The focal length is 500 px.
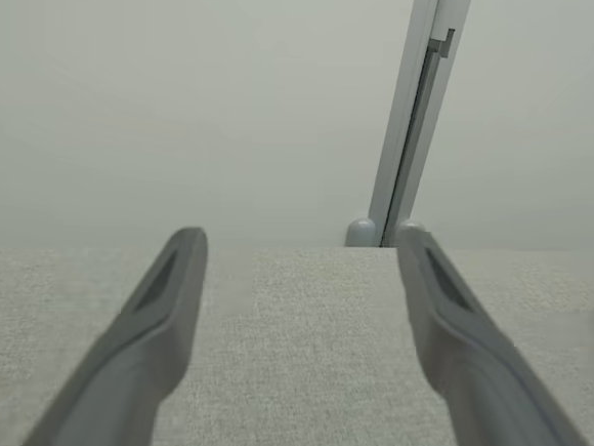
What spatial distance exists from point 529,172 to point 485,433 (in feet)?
2.32

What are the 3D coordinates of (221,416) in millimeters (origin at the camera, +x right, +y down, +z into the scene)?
(-34, 88, 228)

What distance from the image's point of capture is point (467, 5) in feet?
1.87

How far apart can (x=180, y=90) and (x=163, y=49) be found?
48 mm

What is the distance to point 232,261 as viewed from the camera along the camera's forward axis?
1.173ft

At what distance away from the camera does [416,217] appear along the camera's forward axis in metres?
0.70

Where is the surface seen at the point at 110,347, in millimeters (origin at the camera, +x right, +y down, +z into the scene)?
(-28, 19, 77)

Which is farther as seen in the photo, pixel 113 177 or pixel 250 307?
pixel 113 177

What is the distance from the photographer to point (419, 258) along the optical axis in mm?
92

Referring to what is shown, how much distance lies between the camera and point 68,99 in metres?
0.56

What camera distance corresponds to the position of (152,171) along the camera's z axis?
61.9 centimetres

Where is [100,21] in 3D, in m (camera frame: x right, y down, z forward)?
(-0.208, -0.214, 0.529)

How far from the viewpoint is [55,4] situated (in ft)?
1.69

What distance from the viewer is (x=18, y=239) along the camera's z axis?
63.9 centimetres

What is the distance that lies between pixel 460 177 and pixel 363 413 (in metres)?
0.51

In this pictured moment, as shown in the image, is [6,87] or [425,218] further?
[425,218]

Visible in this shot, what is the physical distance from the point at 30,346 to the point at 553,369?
281 millimetres

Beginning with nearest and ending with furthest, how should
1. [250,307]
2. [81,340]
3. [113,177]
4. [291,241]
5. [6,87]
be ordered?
[81,340] → [250,307] → [6,87] → [113,177] → [291,241]

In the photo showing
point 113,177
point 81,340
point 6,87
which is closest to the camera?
point 81,340

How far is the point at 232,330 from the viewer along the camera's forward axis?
28.4 centimetres

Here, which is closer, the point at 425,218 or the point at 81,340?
the point at 81,340

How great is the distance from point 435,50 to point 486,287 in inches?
14.18

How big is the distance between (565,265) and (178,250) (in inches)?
15.44
